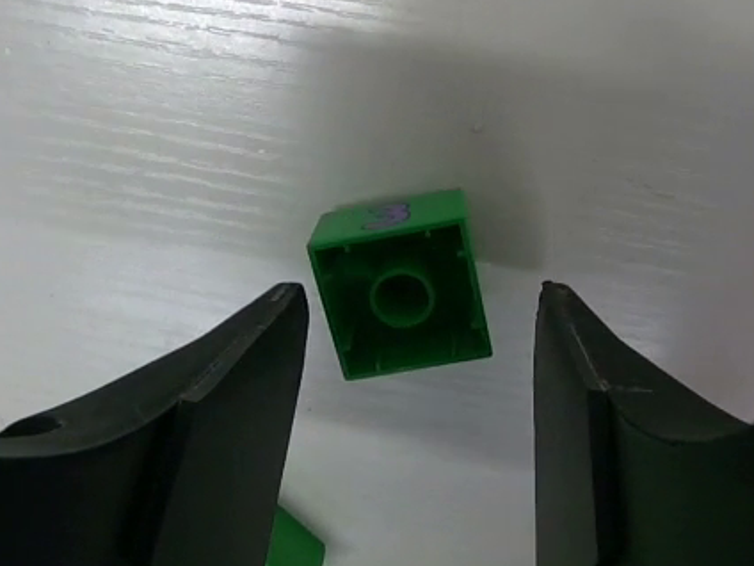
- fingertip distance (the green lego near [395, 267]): 1.4 centimeters
